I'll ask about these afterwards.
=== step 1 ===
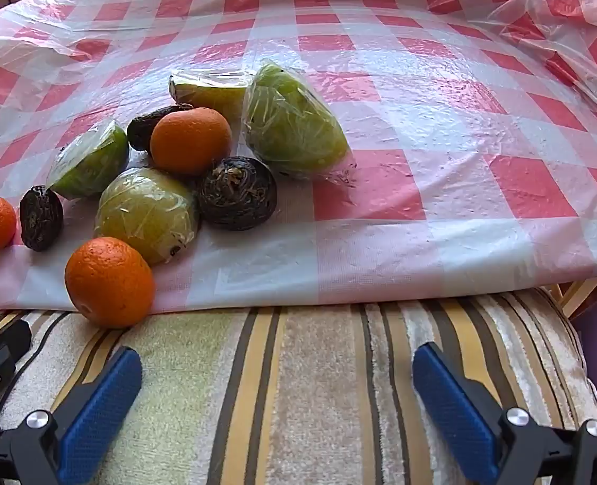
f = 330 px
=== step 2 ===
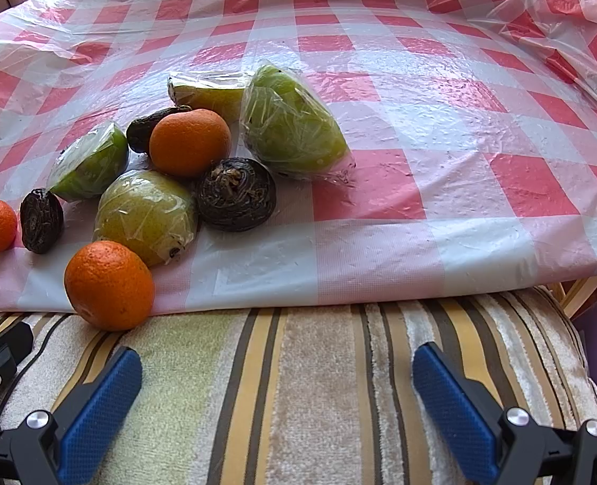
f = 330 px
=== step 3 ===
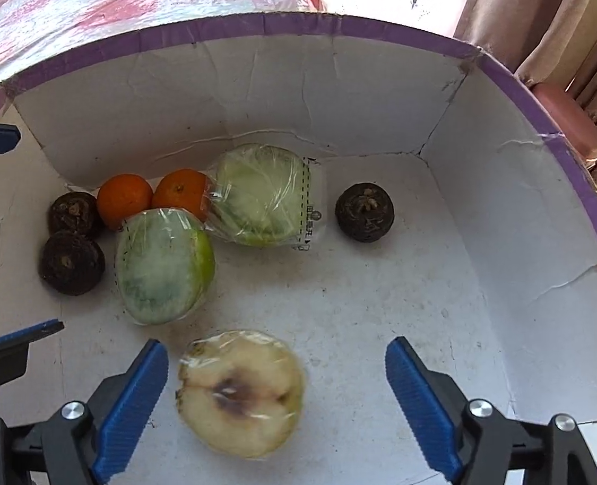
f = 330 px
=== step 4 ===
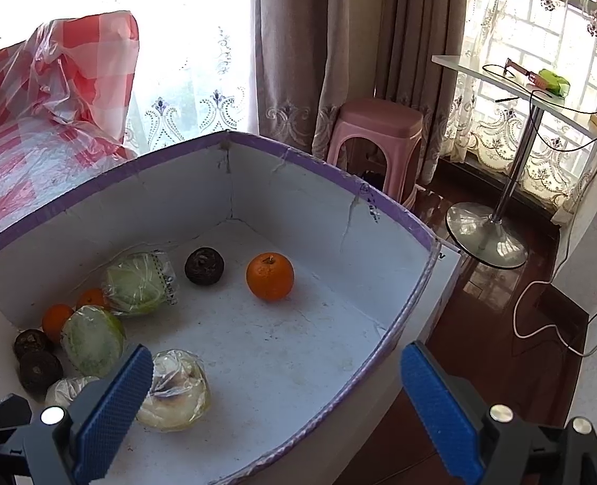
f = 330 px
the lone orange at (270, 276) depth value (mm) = 286
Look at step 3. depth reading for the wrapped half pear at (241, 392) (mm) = 136
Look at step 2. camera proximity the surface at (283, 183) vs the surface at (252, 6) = surface at (283, 183)
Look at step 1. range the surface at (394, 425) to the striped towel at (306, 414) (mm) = 28
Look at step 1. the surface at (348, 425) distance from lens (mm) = 87
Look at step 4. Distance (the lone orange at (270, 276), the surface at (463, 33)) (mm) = 1355
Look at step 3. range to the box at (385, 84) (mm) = 196
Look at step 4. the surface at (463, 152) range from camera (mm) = 1491
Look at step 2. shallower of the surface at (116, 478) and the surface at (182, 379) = surface at (116, 478)
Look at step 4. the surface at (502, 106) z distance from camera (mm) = 1281
